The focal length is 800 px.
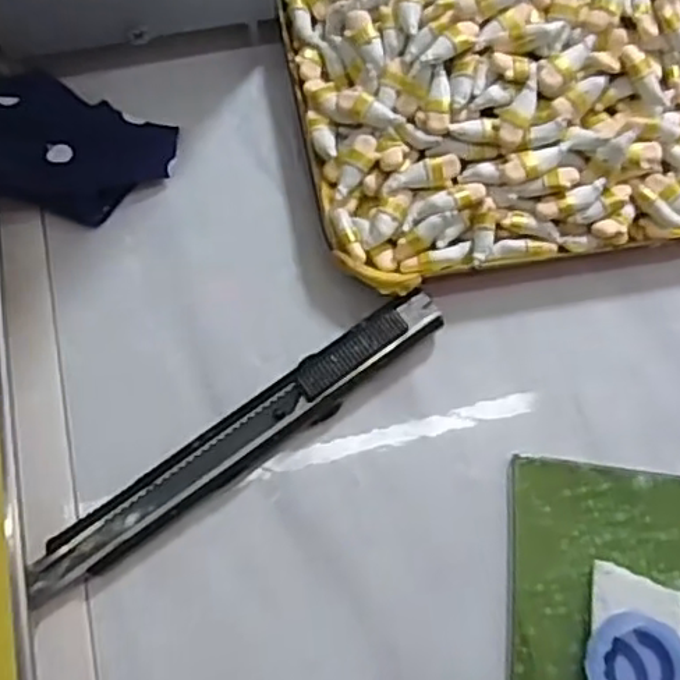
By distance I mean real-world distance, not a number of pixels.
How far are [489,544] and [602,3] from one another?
167 millimetres

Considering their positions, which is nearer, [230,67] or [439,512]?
[439,512]

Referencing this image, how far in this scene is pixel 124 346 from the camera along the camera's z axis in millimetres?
241

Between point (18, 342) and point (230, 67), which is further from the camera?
point (230, 67)

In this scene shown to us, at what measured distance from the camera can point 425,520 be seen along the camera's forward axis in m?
0.23

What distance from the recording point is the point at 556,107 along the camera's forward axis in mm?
234

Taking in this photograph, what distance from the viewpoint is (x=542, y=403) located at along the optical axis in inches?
9.36

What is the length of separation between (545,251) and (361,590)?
111mm

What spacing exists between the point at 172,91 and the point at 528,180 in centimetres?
12.2

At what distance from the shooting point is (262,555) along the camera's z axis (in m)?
0.23

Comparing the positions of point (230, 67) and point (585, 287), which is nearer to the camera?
point (585, 287)

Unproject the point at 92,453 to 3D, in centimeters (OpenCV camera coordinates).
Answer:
(-6.9, 3.1, 23.3)

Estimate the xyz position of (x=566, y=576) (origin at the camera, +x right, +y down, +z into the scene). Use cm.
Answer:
(6.2, 6.3, 22.1)

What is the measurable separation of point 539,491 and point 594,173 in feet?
0.32

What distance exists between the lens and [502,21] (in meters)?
0.24

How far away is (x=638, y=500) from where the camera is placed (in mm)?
226

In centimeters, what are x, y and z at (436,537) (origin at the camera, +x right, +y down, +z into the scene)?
(2.7, 5.4, 22.7)

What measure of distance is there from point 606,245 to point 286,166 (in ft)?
0.34

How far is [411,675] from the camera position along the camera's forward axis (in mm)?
219

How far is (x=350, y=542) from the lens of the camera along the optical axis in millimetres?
227
